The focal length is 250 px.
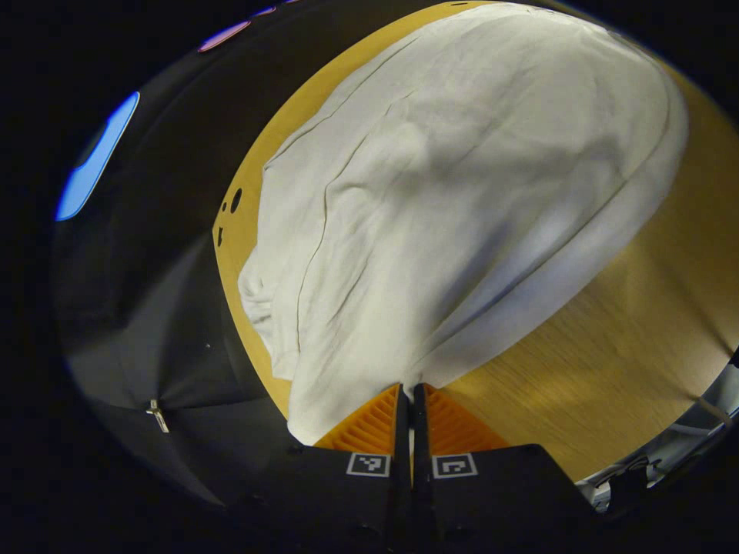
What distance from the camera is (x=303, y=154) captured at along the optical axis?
0.695ft

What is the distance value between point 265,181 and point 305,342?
0.605ft

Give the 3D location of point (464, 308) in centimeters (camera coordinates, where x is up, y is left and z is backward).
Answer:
(-1.9, -5.0, -12.3)

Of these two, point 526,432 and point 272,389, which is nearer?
point 526,432

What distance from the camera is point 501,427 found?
0.101 metres

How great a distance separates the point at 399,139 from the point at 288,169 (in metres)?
0.122

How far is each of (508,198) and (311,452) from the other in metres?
0.161

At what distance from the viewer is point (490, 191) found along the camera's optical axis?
114mm

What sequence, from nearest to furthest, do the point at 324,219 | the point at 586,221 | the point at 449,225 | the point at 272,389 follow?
the point at 586,221
the point at 449,225
the point at 324,219
the point at 272,389

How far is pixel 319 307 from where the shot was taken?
17.8 centimetres

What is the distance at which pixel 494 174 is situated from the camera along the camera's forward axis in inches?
4.44

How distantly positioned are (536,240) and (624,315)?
6.6cm

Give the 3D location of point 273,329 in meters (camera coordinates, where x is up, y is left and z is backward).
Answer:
(-0.055, 0.093, -0.219)

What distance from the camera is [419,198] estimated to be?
0.464ft

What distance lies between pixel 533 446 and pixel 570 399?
0.179 feet

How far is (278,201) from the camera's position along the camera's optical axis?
0.219 metres

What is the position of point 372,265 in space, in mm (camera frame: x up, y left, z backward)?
(9, -2, -160)

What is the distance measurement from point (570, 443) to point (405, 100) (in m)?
0.298

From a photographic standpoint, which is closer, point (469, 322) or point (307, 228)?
point (469, 322)

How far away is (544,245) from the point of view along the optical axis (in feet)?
0.318

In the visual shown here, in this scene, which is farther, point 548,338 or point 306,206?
point 306,206

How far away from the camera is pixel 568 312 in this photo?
90 mm

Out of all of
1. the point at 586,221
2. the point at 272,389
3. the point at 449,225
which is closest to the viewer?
the point at 586,221
